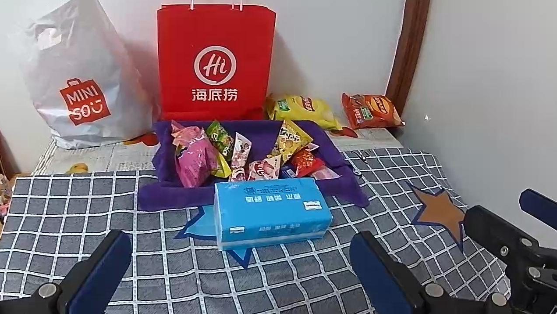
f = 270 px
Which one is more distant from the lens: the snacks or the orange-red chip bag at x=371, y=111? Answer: the orange-red chip bag
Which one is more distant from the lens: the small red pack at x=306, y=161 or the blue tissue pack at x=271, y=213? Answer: the small red pack
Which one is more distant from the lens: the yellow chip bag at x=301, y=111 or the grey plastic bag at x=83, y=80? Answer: the yellow chip bag
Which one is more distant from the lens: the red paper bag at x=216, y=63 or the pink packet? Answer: the red paper bag
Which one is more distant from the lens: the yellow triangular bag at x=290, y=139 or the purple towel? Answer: the yellow triangular bag
